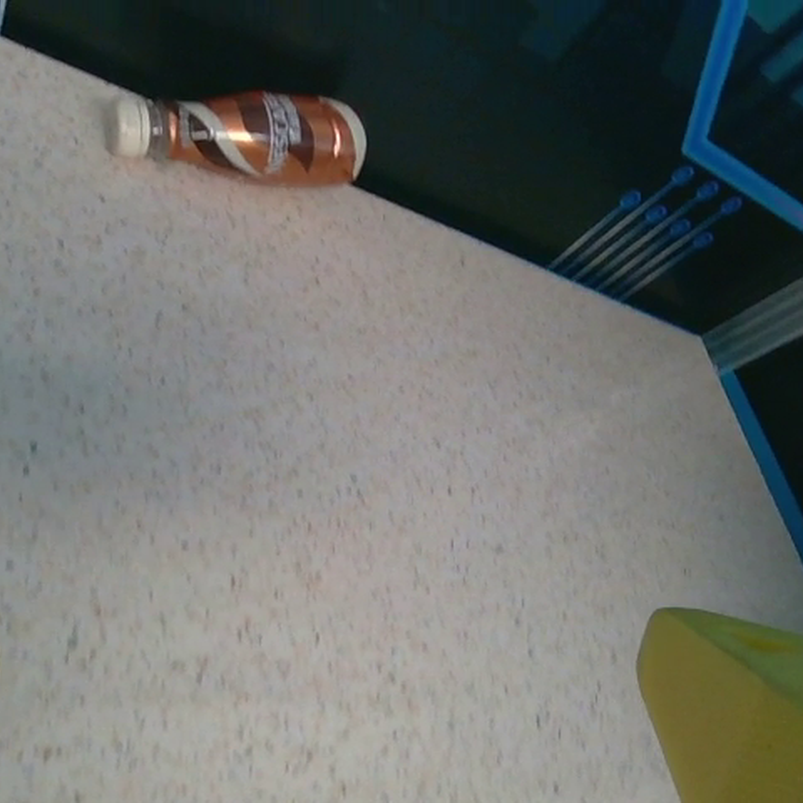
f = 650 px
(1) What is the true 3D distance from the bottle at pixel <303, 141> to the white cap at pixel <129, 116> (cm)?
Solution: about 10.7 centimetres
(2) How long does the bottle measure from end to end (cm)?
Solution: about 16.4 centimetres
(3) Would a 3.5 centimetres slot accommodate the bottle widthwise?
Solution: no
